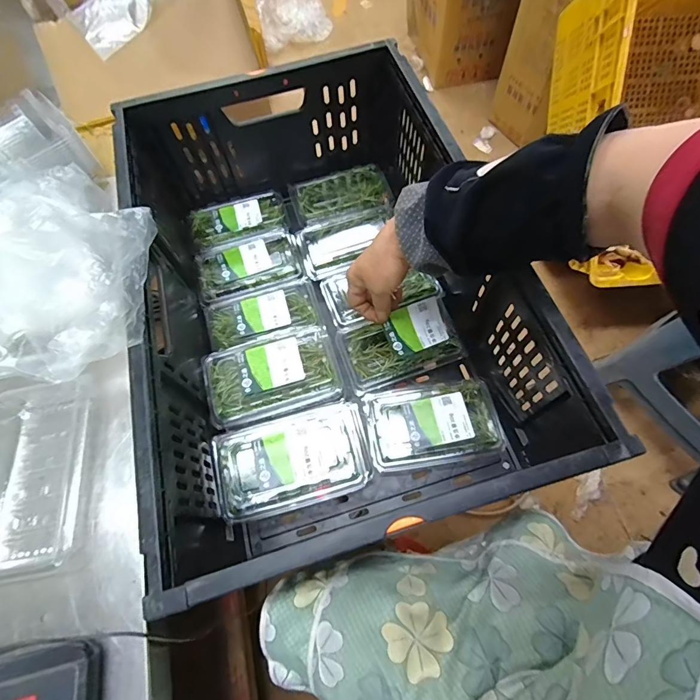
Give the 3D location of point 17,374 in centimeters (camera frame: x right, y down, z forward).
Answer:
(-32.1, 2.3, 37.6)

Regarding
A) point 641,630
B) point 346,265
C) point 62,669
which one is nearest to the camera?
point 641,630

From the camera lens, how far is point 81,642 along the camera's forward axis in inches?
12.17

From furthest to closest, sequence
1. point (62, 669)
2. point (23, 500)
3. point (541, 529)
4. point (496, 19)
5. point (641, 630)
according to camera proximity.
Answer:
1. point (496, 19)
2. point (541, 529)
3. point (23, 500)
4. point (62, 669)
5. point (641, 630)

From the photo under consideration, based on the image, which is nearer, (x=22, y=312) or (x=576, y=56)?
(x=22, y=312)

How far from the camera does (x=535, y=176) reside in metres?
0.272

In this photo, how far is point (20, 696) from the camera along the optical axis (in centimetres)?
27.1

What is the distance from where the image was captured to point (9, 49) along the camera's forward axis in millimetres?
718

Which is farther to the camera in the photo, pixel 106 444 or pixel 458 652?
pixel 106 444

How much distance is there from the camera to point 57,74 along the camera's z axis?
0.759m

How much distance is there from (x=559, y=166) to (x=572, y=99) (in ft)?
2.481

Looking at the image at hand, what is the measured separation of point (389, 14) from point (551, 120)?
1.034 m

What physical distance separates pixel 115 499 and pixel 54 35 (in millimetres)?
914

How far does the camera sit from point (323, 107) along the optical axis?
0.587m

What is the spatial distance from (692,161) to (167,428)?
1.390ft

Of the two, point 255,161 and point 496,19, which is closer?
point 255,161

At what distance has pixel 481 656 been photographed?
32.5cm

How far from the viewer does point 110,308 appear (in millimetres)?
369

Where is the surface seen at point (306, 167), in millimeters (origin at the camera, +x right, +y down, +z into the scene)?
(-76, -314, 670)

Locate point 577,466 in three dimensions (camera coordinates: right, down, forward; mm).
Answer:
(176, 91, 303)

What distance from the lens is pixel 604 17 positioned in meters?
0.711

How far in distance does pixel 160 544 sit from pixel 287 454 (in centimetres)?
16.6

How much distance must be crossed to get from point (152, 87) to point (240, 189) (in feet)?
1.242
